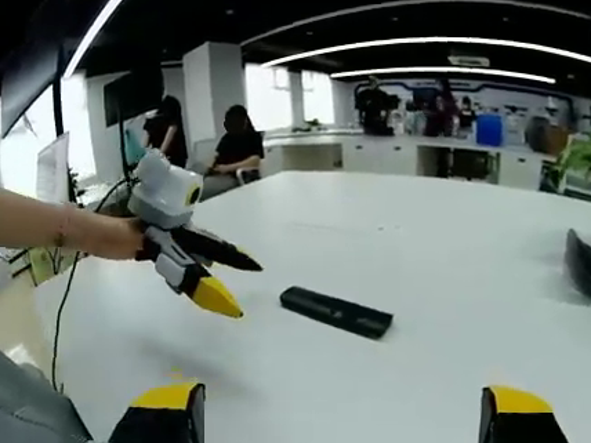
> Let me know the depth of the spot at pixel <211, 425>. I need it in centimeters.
21.5 cm
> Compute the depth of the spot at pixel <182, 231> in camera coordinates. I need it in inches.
13.4 in
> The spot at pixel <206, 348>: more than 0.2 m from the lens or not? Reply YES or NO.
YES
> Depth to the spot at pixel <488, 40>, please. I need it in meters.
3.036 m
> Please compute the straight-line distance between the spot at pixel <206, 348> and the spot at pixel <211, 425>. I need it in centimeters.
11.4 cm
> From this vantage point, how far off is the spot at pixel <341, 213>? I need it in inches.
28.0 in
